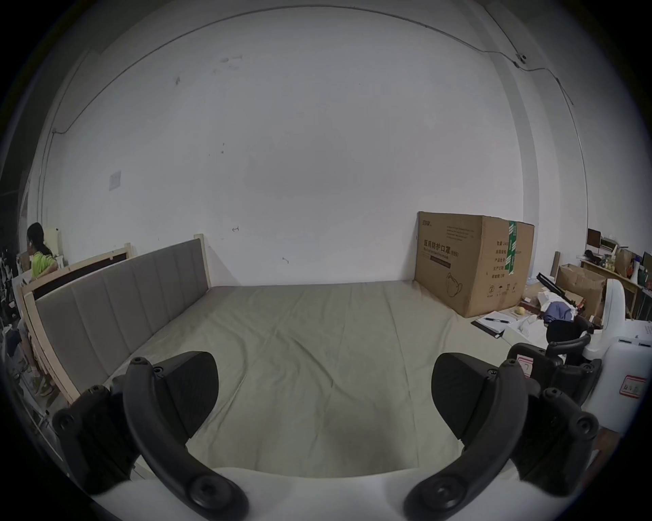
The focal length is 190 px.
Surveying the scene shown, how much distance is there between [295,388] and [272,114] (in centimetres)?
146.1

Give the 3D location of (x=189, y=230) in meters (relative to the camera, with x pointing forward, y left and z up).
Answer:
(1.145, 0.973, 0.221)

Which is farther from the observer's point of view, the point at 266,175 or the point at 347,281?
the point at 347,281

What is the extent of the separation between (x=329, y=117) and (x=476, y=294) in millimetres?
1338

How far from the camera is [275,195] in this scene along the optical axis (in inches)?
45.19

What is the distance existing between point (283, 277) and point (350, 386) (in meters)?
0.92

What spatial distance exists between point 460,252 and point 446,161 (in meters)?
0.80

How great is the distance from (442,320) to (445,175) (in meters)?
1.05

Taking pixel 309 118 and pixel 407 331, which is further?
pixel 309 118

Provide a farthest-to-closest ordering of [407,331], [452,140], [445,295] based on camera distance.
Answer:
[452,140] → [445,295] → [407,331]

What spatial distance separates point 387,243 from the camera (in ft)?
4.16

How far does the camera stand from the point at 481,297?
28.90 inches

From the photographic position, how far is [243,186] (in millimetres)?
1116

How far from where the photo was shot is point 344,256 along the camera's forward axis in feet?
4.17

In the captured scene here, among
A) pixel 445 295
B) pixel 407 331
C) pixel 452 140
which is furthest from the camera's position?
pixel 452 140

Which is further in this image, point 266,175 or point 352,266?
point 352,266

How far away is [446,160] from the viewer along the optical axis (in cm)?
113.2

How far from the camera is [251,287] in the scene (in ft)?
3.99

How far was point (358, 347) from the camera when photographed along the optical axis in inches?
24.92

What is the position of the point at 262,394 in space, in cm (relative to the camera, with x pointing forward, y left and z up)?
(42.3, 17.3, -36.1)

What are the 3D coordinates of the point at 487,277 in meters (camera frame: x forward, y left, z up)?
(0.709, -0.767, -0.076)

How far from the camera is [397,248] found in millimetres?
1283

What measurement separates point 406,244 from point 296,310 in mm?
881
